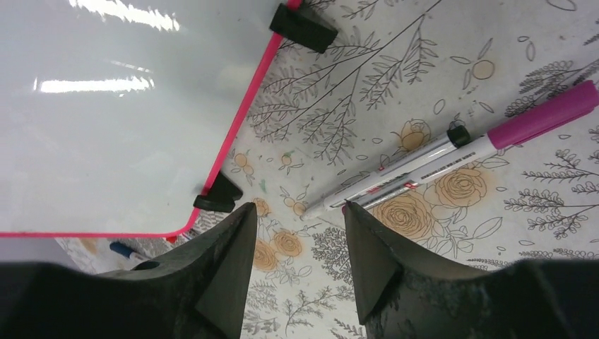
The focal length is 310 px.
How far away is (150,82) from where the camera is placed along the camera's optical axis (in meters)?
0.162

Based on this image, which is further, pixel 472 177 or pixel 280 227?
pixel 280 227

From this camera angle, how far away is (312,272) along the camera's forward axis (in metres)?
0.267

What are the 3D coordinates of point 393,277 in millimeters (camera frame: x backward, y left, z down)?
(-72, -21, 25)

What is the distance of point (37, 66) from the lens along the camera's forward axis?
14.0cm

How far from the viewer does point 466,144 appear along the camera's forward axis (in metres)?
0.158

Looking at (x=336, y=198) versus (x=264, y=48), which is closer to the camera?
(x=264, y=48)

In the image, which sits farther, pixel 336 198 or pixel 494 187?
pixel 336 198

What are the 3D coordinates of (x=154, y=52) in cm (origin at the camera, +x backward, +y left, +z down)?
(-14.9, 7.3, -5.9)

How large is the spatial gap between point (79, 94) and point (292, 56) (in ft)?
0.386

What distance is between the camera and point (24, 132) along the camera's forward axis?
6.51 inches

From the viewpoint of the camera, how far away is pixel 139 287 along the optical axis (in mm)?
45

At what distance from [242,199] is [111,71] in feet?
0.468

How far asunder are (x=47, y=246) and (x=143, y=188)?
57.4 centimetres

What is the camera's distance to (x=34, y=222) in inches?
8.82

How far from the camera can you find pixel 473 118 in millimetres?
156

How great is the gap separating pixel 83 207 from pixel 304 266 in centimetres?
17.9
